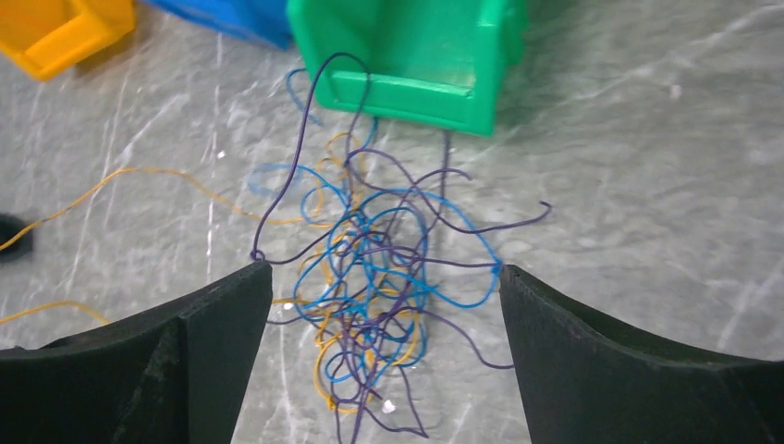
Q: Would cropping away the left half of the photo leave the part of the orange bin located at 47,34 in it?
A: No.
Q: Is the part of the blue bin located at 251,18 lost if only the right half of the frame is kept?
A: Yes.
